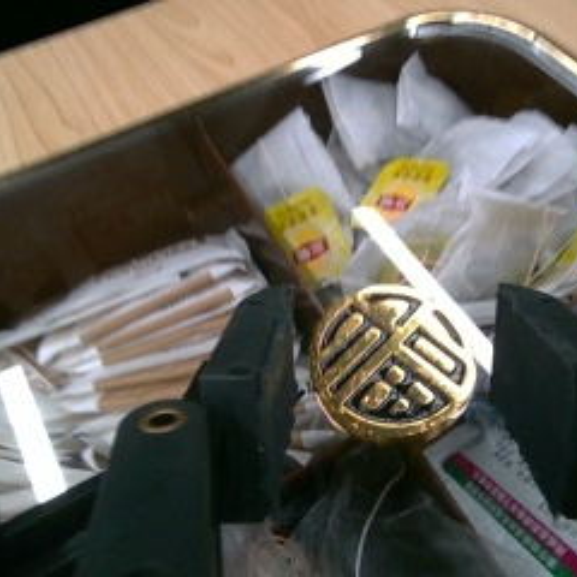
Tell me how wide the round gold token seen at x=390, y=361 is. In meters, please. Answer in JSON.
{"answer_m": 0.028}

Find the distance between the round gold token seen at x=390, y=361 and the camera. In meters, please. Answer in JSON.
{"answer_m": 0.092}

